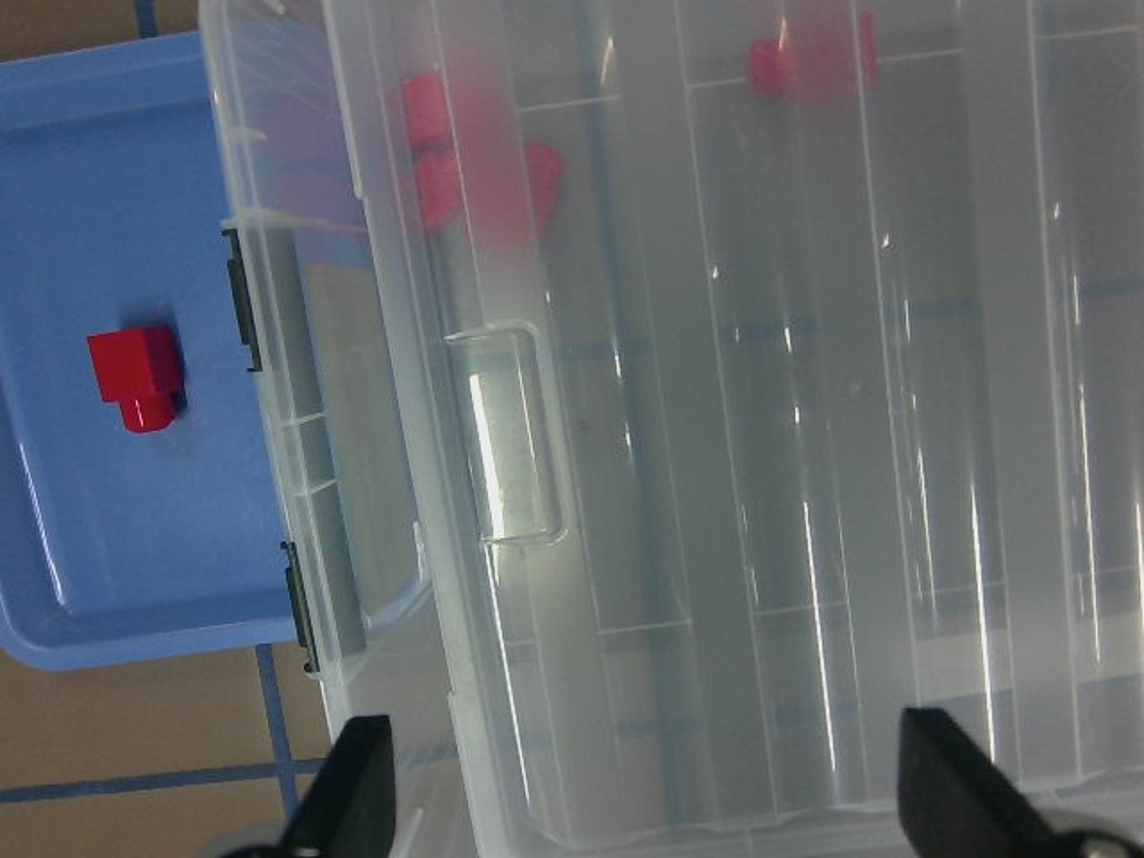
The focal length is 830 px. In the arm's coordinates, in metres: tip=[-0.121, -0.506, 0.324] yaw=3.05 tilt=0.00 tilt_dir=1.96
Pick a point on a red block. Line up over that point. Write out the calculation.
Red block: pixel (134, 370)
Spot straight below the gripper: (602, 469)
Offset right in the image: about -0.250 m
Offset up in the image: about 0.061 m
Image right, in the arm's axes = (cos(yaw), sin(yaw)) = (cos(3.05), sin(3.05)) = (-0.996, 0.091)
Image up, in the arm's axes = (-sin(yaw), cos(yaw)) = (-0.091, -0.996)
Move = offset right * image right + offset up * image up = -0.250 * (-0.996, 0.091) + 0.061 * (-0.091, -0.996) = (0.243, -0.084) m
Target = tip + move = (-0.121, -0.506) + (0.243, -0.084) = (0.122, -0.590) m
Distance to move = sqrt(0.243^2 + (-0.084)^2) = 0.257 m
Lined up already (within 0.02 m)? 0.257 >= 0.02, so no
